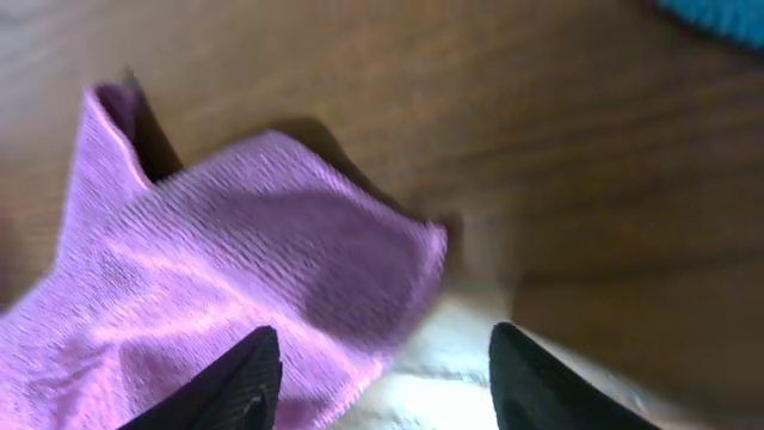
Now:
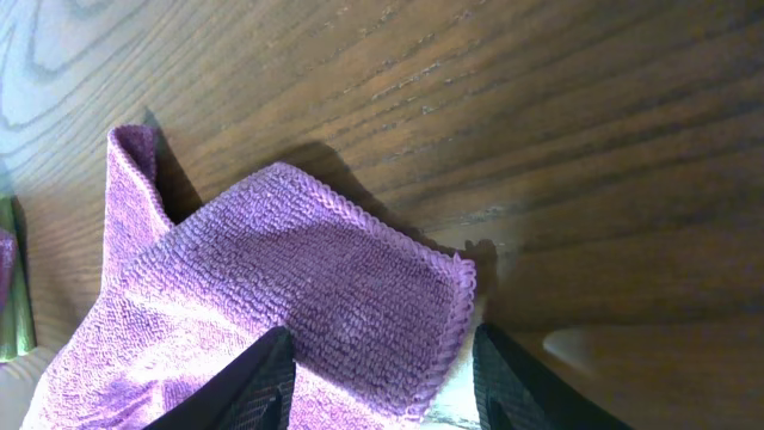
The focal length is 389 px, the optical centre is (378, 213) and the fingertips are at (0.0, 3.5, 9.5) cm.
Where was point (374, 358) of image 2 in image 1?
[355, 306]
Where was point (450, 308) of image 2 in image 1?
[423, 268]
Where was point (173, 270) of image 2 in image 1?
[166, 220]
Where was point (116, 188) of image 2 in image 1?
[90, 145]
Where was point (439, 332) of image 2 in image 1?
[413, 287]
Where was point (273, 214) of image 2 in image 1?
[268, 178]
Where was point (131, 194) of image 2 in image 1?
[107, 153]
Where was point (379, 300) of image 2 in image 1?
[361, 257]
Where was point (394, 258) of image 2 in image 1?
[376, 225]
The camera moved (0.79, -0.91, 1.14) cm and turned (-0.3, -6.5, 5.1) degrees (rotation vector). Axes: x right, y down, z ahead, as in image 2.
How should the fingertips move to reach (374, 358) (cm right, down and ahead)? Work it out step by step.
Match in image 1: (355, 306)
Lens distortion: small
With the camera's turn undone = (355, 306) rotated by (0.3, 6.5, -5.1) degrees = (407, 304)
Disparity in y = 304 - 358 = -54 px
Pixels from centre = 304 - 213 = 91 px
Depth = (focal length * move down - pixels from centre * move ahead) / disparity = (389 * (-0.91) - 91 * 1.14) / (-54) = (-353.99 - 103.74) / (-54) = -457.73 / (-54) = 8.5 cm
Right of the camera = (x - centre x) * depth / focal length = (374 - 378) * 8.5 / 389 = -0.1 cm
Down from the camera = (y - centre y) * depth / focal length = (358 - 213) * 8.5 / 389 = 3.2 cm
Offset = (right, down, depth) - fingertips = (-0.1, 3.2, 8.5) - (0.0, 3.5, 9.5) = (-0.1, -0.3, -1.0) cm
If I closed now, would that point be between the fingertips? yes
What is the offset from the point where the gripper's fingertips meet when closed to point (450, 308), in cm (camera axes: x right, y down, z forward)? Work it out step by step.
Match in image 1: (423, 268)
Lens distortion: small
With the camera's turn undone = (423, 268) rotated by (0.3, 6.5, -5.1) degrees = (473, 261)
Disparity in y = 261 - 308 = -47 px
Pixels from centre = 261 - 213 = 48 px
Depth = (focal length * move down - pixels from centre * move ahead) / disparity = (389 * (-0.91) - 48 * 1.14) / (-47) = (-353.99 - 54.72) / (-47) = -408.71 / (-47) = 8.7 cm
Right of the camera = (x - centre x) * depth / focal length = (450 - 378) * 8.7 / 389 = 1.6 cm
Down from the camera = (y - centre y) * depth / focal length = (308 - 213) * 8.7 / 389 = 2.1 cm
Offset = (right, down, depth) - fingertips = (1.6, 2.1, 8.7) - (0.0, 3.5, 9.5) = (1.6, -1.4, -0.8) cm
If I closed now, would that point be between the fingertips? maybe
